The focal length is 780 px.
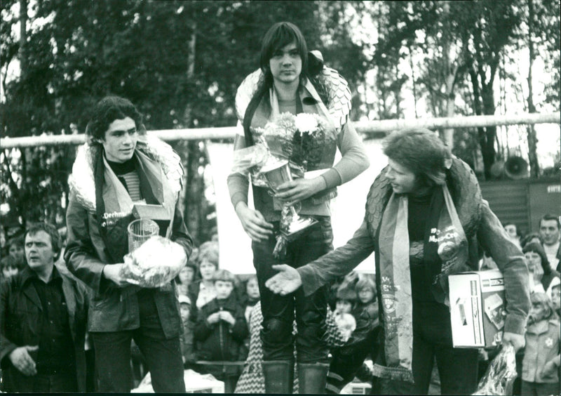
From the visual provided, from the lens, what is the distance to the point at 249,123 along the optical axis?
3684mm

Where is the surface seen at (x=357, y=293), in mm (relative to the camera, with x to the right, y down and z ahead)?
(508, 623, 5082)

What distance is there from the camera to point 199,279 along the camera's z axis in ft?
20.2

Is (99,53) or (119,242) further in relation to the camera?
(99,53)

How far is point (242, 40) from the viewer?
894 centimetres

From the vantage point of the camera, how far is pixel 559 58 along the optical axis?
4.87 meters

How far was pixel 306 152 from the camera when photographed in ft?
11.7

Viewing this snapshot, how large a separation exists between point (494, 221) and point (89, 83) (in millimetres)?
4328

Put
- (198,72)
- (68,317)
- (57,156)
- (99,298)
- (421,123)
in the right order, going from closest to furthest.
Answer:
(99,298), (68,317), (421,123), (57,156), (198,72)

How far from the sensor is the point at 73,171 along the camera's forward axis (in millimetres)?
3656

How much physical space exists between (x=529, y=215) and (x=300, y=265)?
230 centimetres

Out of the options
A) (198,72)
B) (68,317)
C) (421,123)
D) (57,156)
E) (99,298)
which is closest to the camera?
(99,298)

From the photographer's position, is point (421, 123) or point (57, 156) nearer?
point (421, 123)

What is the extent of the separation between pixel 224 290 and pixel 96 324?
85.1 inches

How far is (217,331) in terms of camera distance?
5.43m

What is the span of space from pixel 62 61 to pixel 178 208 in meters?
2.57

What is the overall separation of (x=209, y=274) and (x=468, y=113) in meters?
2.25

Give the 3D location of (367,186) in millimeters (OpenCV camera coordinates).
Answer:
(578, -77, 5133)

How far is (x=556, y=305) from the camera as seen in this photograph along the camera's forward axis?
443 cm

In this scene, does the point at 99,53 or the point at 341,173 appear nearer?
the point at 341,173

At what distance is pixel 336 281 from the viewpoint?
5.41 m

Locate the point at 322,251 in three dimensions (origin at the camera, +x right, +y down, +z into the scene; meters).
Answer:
(0.20, 0.25, 3.62)

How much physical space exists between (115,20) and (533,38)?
3285mm
